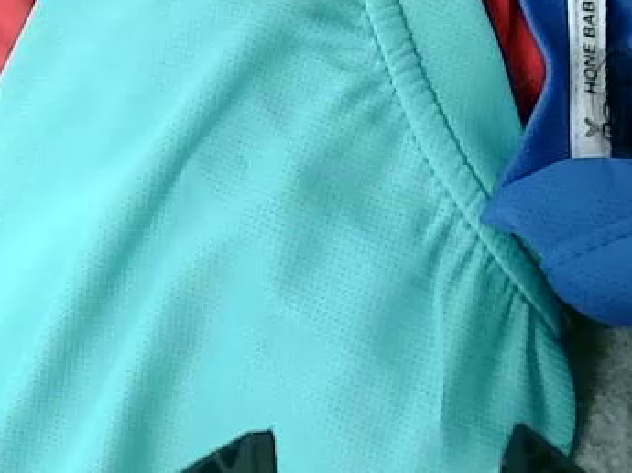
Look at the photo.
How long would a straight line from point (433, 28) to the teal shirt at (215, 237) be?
It comes to 7.0 cm.
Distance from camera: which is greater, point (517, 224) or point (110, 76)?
Point (110, 76) is more distant.
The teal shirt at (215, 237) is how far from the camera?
Close to 19.3 cm.
